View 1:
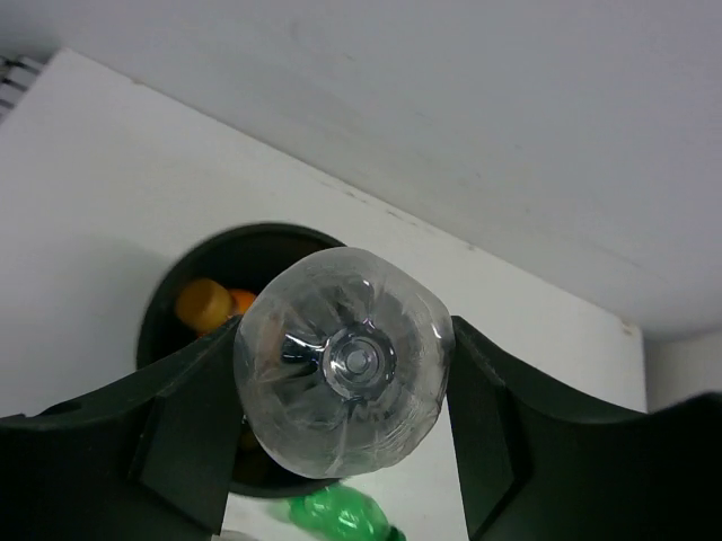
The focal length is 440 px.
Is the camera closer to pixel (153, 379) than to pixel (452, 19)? Yes.
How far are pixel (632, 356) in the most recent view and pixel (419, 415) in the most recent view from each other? Around 89.4 centimeters.
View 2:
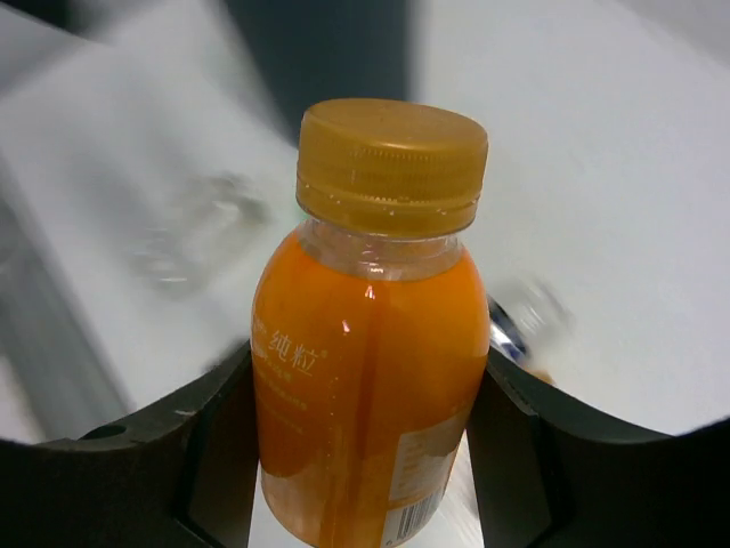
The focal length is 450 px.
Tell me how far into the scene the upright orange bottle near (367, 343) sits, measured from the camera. Around 9.5 centimeters.
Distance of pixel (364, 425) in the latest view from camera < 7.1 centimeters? No.
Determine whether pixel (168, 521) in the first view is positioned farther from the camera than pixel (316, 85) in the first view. No.
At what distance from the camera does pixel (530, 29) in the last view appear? Around 50.1 centimeters.
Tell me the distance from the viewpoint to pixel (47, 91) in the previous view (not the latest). Around 52.5 centimeters.
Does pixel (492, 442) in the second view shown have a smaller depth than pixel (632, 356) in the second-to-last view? Yes.
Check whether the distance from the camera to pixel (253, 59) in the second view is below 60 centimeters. Yes.
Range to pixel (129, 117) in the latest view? Around 52.6 centimeters.
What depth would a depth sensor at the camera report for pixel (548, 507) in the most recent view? Around 7.1 centimeters.
